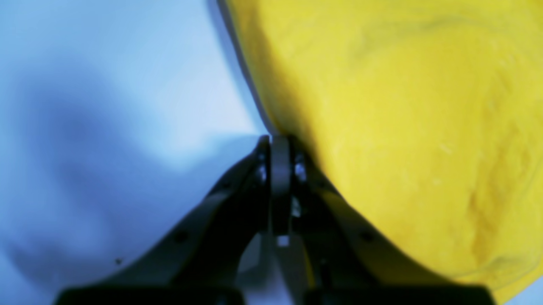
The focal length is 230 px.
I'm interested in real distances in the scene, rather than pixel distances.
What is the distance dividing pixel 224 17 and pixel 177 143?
0.064m

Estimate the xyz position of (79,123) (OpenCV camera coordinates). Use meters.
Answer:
(-0.095, -0.015, 0.110)

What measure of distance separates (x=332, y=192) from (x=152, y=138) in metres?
0.088

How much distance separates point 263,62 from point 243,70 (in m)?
0.011

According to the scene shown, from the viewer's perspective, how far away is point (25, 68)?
0.349 ft

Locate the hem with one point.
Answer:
[272, 123]

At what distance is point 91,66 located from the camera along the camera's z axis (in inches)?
4.24

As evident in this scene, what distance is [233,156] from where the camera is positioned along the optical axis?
11.2 centimetres

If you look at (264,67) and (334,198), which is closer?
(334,198)

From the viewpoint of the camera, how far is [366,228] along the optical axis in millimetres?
67

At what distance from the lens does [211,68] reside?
109 millimetres

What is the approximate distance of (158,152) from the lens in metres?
0.112

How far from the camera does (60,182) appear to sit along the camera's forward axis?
0.111 meters

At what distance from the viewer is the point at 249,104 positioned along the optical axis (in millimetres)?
111

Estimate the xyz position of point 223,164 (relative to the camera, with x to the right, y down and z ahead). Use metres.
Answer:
(-0.025, 0.005, 0.112)

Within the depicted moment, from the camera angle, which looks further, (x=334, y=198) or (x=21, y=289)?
(x=21, y=289)

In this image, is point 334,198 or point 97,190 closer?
point 334,198

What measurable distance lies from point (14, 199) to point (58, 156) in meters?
0.031
